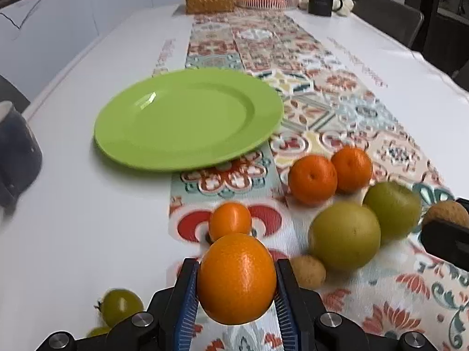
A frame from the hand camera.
For moving the orange at (235, 288) to the green plate at (186, 119), state the direction in the image: up or down.
Answer:
up
Does the orange at (235, 288) measure less than 0.059 m in width?
Answer:
yes
Looking at the orange at (235, 288), would the green plate at (186, 119) have to come closer to the camera or go farther from it to end up there?
Answer:
closer
